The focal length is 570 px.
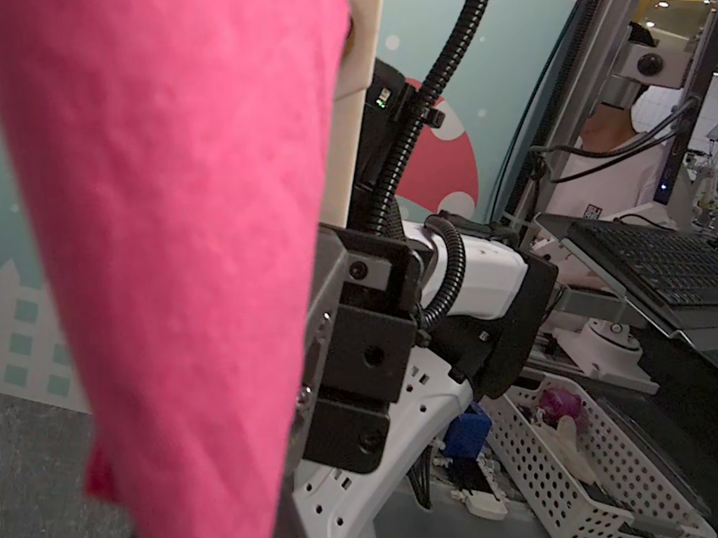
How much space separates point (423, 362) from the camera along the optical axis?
520mm

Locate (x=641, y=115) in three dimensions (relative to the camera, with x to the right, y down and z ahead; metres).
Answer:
(0.314, -0.173, 0.744)

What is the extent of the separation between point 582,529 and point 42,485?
675mm

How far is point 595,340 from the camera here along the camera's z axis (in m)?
1.374

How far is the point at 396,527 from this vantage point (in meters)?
0.784

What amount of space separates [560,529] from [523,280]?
498mm

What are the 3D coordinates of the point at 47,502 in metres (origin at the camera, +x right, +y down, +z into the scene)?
(-0.335, 0.237, 0.586)

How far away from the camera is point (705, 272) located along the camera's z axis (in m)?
0.803

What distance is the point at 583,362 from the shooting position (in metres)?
1.298

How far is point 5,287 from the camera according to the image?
2.171 ft

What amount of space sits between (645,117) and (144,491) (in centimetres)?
79.2

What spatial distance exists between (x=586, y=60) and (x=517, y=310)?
0.324 m

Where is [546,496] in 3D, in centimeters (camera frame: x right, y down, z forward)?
(23.4, 27.8, 90.3)

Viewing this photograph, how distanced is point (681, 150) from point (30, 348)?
741mm

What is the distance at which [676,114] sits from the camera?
20.99 inches

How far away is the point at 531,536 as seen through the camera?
0.882 meters

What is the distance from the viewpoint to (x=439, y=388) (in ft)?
1.676

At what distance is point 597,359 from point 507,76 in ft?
2.558
